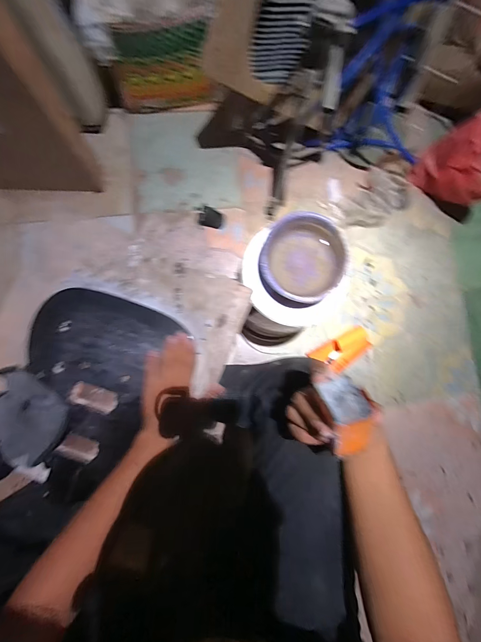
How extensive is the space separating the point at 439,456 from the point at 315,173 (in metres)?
1.138

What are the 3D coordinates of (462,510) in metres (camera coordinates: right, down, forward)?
(0.774, 0.661, 0.962)

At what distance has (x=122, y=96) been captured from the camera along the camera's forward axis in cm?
97.5

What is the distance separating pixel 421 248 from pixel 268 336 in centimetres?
67.2

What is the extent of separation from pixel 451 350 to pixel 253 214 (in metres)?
0.861

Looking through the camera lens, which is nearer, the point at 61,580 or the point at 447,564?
the point at 61,580

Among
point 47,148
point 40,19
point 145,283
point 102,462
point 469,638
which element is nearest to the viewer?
point 102,462

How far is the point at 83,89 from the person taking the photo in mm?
858

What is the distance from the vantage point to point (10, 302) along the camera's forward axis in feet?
1.780

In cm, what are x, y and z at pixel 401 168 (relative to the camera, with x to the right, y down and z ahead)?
(59.1, -56.0, 101.1)

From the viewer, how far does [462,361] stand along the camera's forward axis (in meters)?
0.977

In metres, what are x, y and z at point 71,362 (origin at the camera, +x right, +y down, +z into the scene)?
(-0.301, 0.073, 0.490)

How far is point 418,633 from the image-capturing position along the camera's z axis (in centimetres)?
27.2

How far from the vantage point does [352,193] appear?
3.365ft

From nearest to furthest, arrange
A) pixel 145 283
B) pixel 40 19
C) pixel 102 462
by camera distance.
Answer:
pixel 102 462, pixel 145 283, pixel 40 19

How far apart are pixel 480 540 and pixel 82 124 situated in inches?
76.90

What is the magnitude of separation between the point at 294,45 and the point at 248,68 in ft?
0.411

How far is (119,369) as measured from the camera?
19.40 inches

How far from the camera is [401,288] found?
1.030 metres

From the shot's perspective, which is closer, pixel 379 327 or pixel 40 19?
pixel 40 19

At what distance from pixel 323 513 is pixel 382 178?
1075mm

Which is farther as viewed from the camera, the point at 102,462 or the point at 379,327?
the point at 379,327

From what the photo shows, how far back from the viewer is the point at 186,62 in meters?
0.852
